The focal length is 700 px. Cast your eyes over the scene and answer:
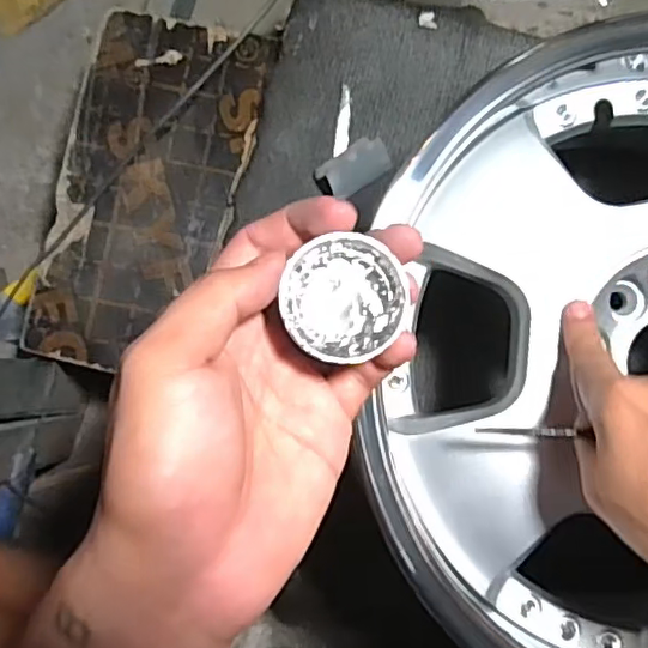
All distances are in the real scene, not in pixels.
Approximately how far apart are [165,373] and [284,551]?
0.245 feet

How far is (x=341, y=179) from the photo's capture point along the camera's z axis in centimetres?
55.8

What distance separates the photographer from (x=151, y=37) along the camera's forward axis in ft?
2.003

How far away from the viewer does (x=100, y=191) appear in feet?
1.961

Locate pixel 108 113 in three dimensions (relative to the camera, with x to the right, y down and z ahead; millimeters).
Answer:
(-185, -183, 602)

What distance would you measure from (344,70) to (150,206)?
202mm

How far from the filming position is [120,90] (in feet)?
1.985

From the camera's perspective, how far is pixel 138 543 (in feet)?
0.662

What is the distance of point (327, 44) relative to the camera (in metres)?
0.587

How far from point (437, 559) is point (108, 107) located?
17.80 inches

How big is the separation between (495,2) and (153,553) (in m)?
0.803

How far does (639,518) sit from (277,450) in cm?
17.1

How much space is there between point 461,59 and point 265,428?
18.01 inches

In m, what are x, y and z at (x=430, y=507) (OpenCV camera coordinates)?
(0.063, 0.106, 0.413)

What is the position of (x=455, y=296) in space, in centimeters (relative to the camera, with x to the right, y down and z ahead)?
(10.6, -2.3, 55.9)

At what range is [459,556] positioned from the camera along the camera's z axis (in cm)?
41.5

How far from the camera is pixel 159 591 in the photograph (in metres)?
0.209

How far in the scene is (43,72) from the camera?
782 mm
